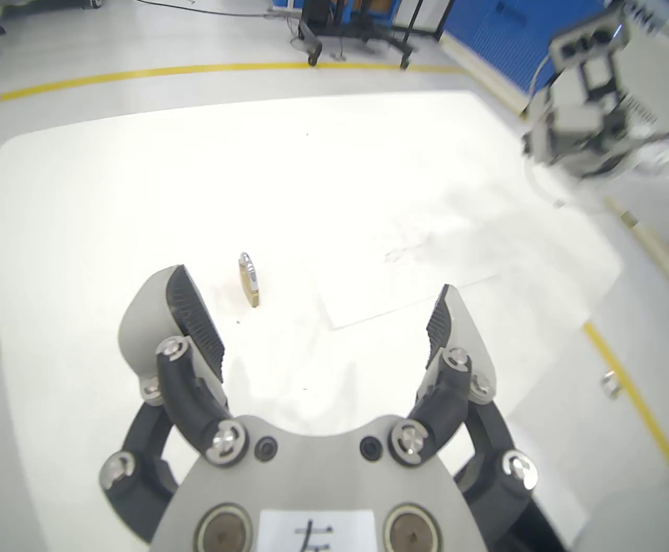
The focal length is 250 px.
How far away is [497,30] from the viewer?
2311mm

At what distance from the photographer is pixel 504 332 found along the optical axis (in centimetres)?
34.4

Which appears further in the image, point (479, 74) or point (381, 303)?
point (479, 74)

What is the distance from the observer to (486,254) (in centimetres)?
39.6

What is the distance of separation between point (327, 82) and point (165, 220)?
6.906 ft

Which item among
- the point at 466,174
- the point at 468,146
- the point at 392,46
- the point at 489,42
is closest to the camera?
the point at 466,174

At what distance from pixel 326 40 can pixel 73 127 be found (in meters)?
2.668

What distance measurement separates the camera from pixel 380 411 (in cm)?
26.2

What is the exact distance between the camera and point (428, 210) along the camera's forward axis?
0.401 meters

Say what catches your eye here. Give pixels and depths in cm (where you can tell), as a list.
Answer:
- thin clear rectangular sheet (396, 282)
- silver shackle (250, 279): 25.3 cm
- white label (316, 530)

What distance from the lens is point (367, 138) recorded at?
44.7 cm

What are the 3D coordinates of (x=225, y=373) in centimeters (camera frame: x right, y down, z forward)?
(-9.7, 9.4, 24.0)

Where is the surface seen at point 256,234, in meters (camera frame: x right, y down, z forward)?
(-0.084, -0.051, 0.309)

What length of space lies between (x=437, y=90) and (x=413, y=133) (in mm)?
2430

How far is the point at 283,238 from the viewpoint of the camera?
1.036 feet

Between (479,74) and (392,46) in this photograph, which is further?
(479,74)

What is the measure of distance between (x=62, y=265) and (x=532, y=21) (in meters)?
3.731

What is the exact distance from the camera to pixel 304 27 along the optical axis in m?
1.829
